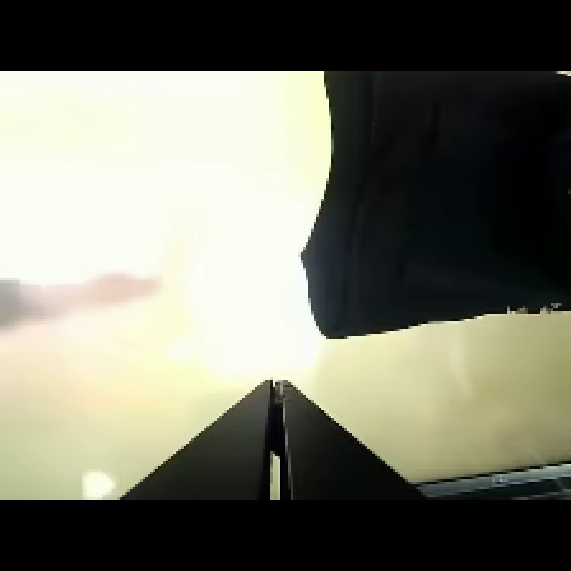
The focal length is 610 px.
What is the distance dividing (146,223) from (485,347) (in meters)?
0.29

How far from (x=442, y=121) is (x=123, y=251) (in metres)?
0.23

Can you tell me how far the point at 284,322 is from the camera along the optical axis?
45.4 centimetres

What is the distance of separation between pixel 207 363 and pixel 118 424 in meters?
0.08

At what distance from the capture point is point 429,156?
40.7cm

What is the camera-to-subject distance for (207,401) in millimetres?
455

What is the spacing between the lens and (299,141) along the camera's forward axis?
422 millimetres

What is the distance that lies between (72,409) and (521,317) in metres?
0.36

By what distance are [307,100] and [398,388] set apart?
0.23m

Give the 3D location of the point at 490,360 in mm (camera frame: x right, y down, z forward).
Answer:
(185, 54, 504)

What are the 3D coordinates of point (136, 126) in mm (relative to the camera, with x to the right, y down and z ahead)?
(-83, -109, 393)

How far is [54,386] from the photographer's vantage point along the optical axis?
424 mm

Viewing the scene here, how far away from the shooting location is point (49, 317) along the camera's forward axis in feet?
1.35

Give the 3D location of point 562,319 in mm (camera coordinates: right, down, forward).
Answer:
(246, 20, 510)

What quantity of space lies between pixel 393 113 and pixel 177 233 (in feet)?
0.54

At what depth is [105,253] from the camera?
41.0cm

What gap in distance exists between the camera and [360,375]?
1.580 ft

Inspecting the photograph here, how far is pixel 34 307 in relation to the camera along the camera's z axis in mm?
408
